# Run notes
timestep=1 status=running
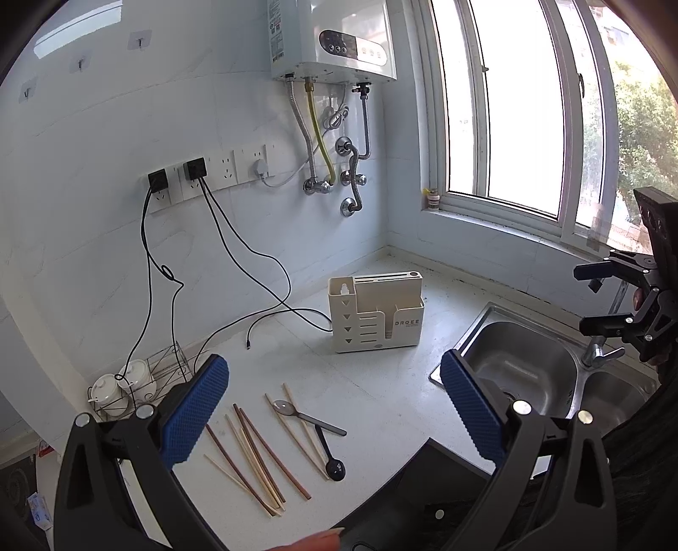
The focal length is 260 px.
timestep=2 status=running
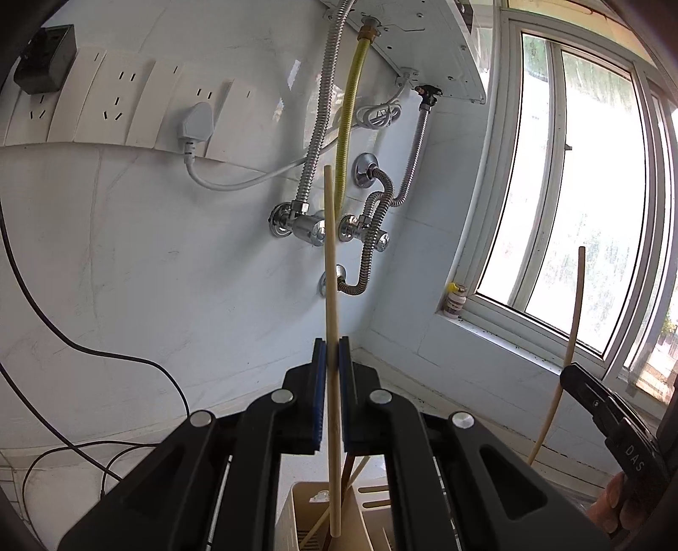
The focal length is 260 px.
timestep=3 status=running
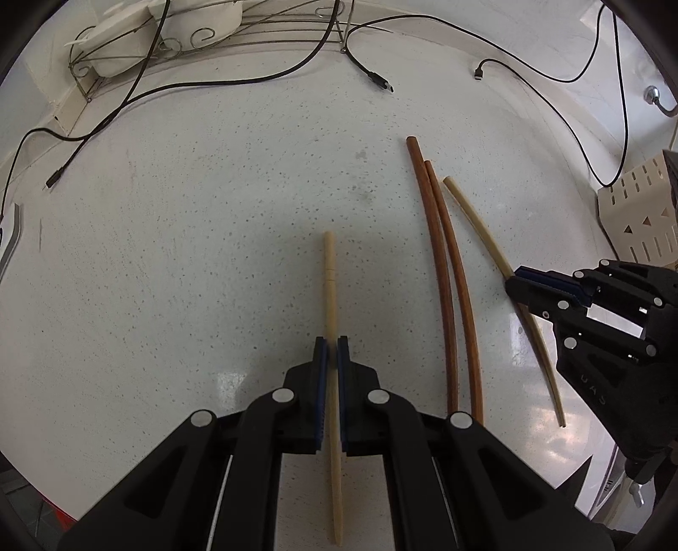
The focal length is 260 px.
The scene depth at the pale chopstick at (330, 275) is 13.8 cm.
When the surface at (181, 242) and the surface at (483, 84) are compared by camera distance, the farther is the surface at (483, 84).
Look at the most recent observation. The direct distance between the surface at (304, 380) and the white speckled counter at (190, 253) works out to 9.5 cm.
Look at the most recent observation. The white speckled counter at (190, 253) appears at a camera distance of 12.9 cm.
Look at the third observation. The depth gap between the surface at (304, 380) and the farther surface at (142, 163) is 4.4 cm.
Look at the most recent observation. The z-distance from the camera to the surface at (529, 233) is 16.7 cm.
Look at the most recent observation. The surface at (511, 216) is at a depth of 16.7 cm.
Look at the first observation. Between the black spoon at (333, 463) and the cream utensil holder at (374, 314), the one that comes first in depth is the black spoon.
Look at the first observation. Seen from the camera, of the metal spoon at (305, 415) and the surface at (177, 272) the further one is the surface at (177, 272).
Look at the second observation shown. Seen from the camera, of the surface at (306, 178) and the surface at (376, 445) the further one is the surface at (306, 178).
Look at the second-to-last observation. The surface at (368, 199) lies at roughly 41.5 cm from the camera.
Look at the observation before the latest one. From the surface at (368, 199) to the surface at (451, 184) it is 25.5 cm.
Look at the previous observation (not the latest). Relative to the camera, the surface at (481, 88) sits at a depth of 29.3 cm.
